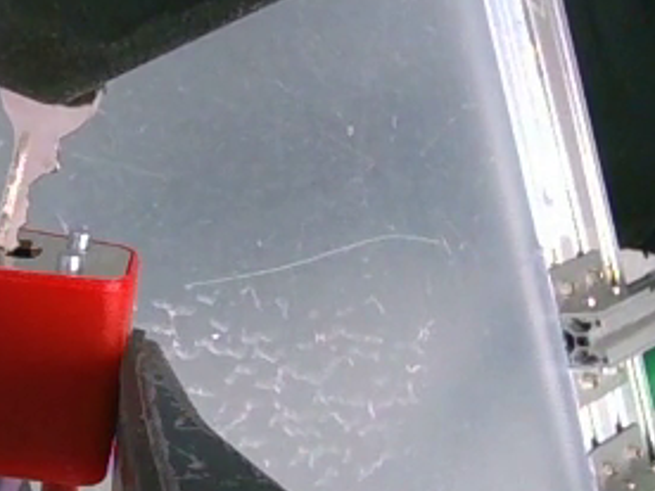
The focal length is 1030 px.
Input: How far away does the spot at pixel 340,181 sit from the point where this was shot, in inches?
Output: 22.1 inches
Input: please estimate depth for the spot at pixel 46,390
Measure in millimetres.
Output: 128 millimetres
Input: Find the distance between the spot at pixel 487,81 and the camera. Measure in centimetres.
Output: 66.5 centimetres
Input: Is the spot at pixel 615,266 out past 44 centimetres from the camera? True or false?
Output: true
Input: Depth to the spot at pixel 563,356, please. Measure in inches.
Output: 27.3 inches
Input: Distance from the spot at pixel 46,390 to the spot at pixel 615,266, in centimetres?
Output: 65.3 centimetres
